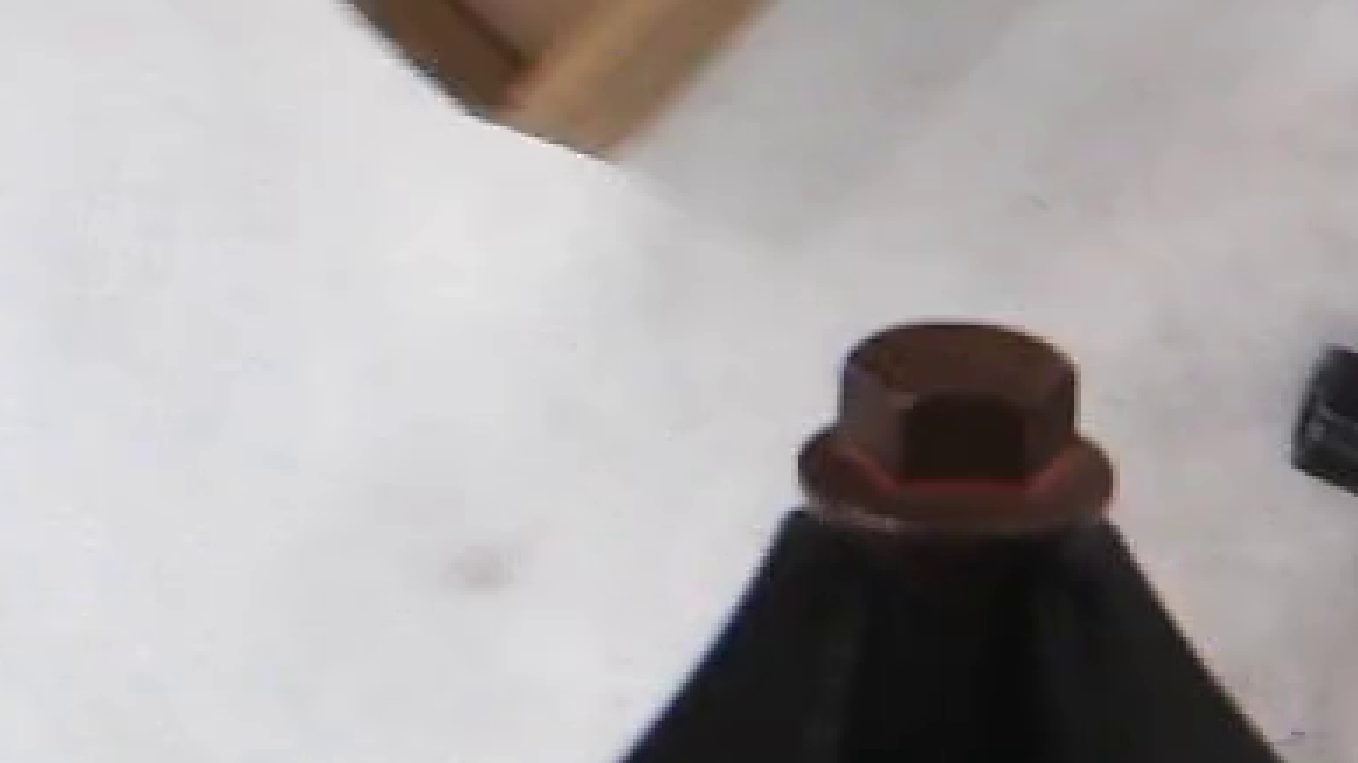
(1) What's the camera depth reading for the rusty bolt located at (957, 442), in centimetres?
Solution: approximately 10 centimeters
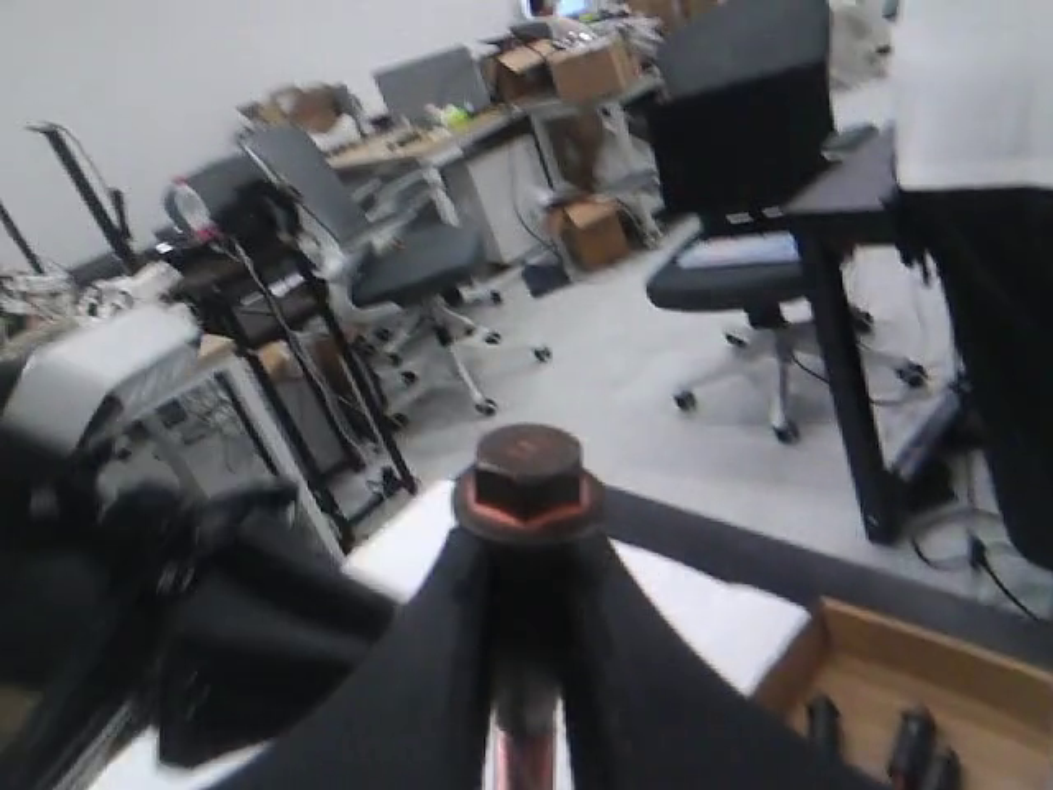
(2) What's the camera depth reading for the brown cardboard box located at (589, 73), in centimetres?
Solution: approximately 317 centimeters
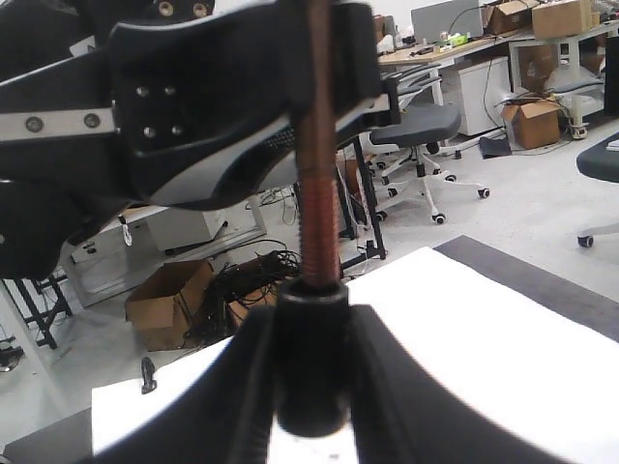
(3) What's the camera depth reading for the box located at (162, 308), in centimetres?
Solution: approximately 199 centimeters
